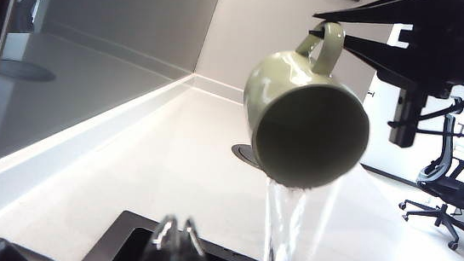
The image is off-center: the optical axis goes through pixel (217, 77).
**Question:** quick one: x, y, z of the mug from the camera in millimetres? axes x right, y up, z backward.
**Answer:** (84, -41, -358)

